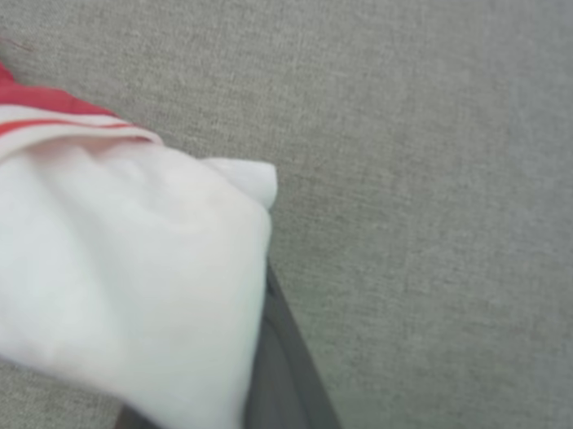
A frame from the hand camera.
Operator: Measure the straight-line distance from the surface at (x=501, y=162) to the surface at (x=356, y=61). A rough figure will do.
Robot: 7 cm
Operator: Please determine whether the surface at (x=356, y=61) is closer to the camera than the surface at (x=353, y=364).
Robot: Nope
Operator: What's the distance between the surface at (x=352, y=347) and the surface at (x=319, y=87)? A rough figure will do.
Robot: 10 cm
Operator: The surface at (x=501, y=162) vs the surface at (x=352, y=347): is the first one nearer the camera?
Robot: Nope
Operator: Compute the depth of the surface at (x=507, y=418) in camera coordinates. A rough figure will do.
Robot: 15 cm
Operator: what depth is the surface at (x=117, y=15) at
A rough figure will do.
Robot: 14 cm
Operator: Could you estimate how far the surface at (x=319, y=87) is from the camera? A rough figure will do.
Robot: 16 cm
